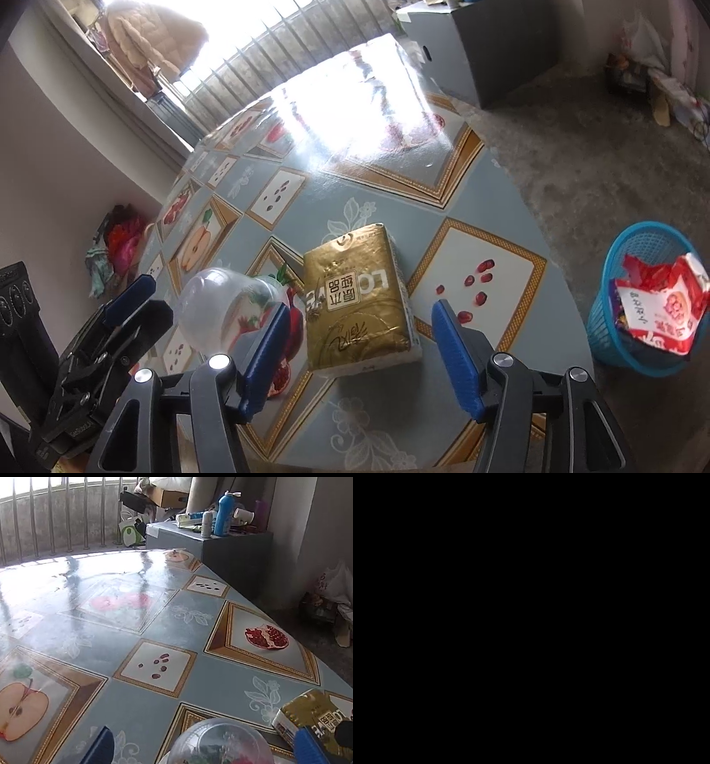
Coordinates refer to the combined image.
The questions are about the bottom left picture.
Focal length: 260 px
depth of the point at column 346, row 657 relative to the point at column 296, row 662, how much more
Round it.
Around 79 cm.
distance from camera to the point at column 175, row 669? Round it.
Around 26 cm.
Range to the point at column 251, row 571? Round it.
Around 130 cm.
I'd like the distance from the camera to the point at column 244, row 580. Round it.
Around 129 cm.
